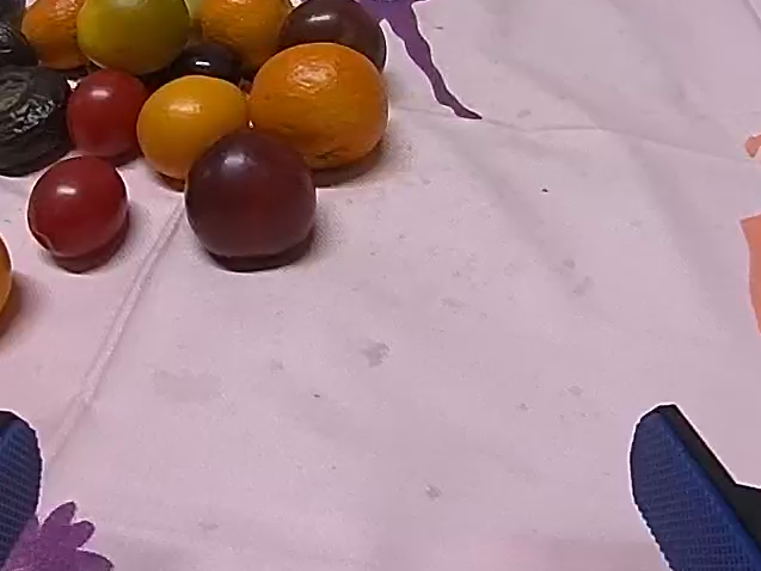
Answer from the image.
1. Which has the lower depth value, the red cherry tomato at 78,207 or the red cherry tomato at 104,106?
red cherry tomato at 78,207
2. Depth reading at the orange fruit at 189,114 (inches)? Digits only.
9.2
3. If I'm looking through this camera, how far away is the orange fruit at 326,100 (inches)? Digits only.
8.9
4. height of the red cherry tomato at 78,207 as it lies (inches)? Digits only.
0.9
